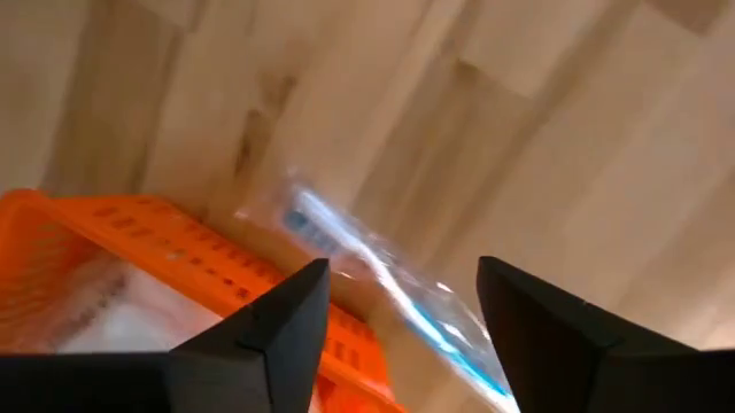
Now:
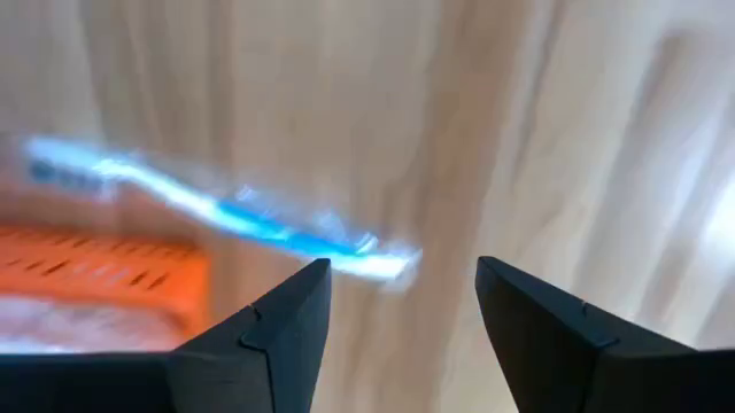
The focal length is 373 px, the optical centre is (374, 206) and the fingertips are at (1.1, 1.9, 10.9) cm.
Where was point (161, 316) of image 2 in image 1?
[364, 397]
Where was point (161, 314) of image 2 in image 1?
[364, 396]
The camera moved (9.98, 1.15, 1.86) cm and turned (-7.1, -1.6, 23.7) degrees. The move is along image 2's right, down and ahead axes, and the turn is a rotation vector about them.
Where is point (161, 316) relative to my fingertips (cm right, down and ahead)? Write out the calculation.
In image 1: (364, 397)
Lens distortion: small
Corrected for the turn = (364, 397) rotated by (7.1, 1.6, -23.7) degrees = (439, 330)
Parallax in x = 439 − 161 = 278 px
Pixels from centre = 439 − 374 = 65 px
Depth = (focal length × move right − pixels from centre × move ahead) ÷ parallax = (373 × 9.98 − 65 × 1.86) ÷ 278 = (3722.54 − 120.9) ÷ 278 = 3601.64 ÷ 278 = 13.0 cm
Right of the camera ≈ -7.6 cm
Down from the camera ≈ 3.9 cm
Offset = (right, down, depth) − fingertips = (-7.6, 3.9, 13.0) − (1.1, 1.9, 10.9) = (-8.7, 2.0, 2.1) cm
Between the fingers? no
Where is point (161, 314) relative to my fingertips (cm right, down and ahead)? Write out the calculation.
In image 1: (364, 396)
Lens distortion: small
Corrected for the turn = (364, 396) rotated by (7.1, 1.6, -23.7) degrees = (439, 329)
Parallax in x = 439 − 161 = 278 px
Pixels from centre = 439 − 374 = 65 px
Depth = (focal length × move right − pixels from centre × move ahead) ÷ parallax = (373 × 9.98 − 65 × 1.86) ÷ 278 = (3722.54 − 120.9) ÷ 278 = 3601.64 ÷ 278 = 13.0 cm
Right of the camera = (x − centre x) × depth ÷ focal length = (161 − 374) × 13.0 ÷ 373 = -7.4 cm
Down from the camera = (y − centre y) × depth ÷ focal length = (314 − 206) × 13.0 ÷ 373 = 3.8 cm
Offset = (right, down, depth) − fingertips = (-7.4, 3.8, 13.0) − (1.1, 1.9, 10.9) = (-8.5, 1.9, 2.1) cm
Between the fingers? no
